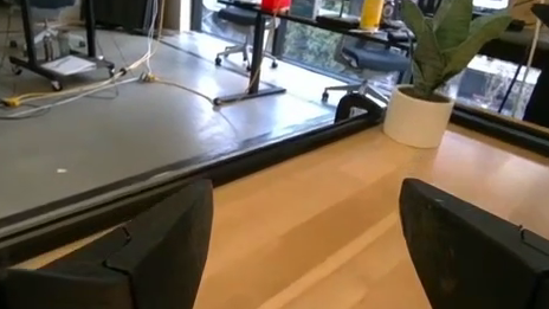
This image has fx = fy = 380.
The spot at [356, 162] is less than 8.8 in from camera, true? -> No.
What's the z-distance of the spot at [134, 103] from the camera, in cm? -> Approx. 270.7 cm.
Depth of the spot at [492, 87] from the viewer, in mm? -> Approx. 2594 mm.
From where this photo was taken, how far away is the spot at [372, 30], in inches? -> Approx. 82.1 in.
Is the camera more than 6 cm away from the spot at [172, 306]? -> Yes.
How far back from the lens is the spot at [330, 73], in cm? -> Approx. 366.3 cm.
